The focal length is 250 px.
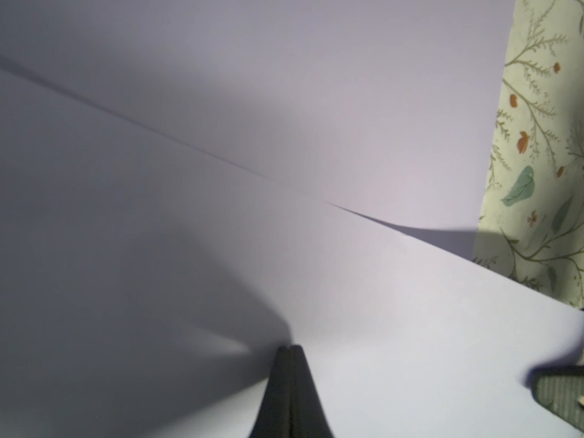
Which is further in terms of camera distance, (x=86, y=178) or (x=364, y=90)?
(x=364, y=90)

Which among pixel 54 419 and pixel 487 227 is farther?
pixel 487 227

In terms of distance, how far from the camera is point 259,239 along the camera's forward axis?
0.084 m

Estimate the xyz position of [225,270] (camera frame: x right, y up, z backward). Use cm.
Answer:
(-2.2, -1.6, -8.1)

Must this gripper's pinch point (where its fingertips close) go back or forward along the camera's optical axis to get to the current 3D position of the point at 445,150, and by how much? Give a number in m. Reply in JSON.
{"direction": "forward", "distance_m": 0.022}

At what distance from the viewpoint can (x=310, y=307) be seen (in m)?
0.095

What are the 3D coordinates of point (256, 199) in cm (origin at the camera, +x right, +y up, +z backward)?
(-1.2, 0.6, -8.1)

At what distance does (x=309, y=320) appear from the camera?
0.096m

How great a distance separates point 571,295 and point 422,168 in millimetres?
207

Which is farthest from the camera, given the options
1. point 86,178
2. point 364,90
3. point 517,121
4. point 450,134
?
point 517,121

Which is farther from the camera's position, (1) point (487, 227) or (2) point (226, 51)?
(1) point (487, 227)

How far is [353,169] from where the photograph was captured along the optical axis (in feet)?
0.317

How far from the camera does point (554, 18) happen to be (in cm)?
13.9

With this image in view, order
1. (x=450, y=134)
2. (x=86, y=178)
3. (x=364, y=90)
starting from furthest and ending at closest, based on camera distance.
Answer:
(x=450, y=134) > (x=364, y=90) > (x=86, y=178)

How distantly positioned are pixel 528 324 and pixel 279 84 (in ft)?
0.625

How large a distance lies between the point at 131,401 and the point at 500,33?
21.2cm

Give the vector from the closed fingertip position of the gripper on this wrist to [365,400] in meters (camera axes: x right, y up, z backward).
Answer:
(0.035, -0.028, -0.018)

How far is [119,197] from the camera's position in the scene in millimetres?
66

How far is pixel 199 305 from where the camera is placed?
7.9cm

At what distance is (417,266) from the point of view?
115mm

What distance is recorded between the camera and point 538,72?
141mm

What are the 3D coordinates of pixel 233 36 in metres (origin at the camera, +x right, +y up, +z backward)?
(-0.018, 0.051, -0.073)

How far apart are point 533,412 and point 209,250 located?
23.6 cm

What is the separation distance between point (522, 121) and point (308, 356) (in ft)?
0.544

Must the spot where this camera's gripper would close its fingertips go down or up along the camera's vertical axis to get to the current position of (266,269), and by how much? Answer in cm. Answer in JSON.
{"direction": "up", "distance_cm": 3.3}

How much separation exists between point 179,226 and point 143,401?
54 millimetres

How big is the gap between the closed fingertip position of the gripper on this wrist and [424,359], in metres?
0.076
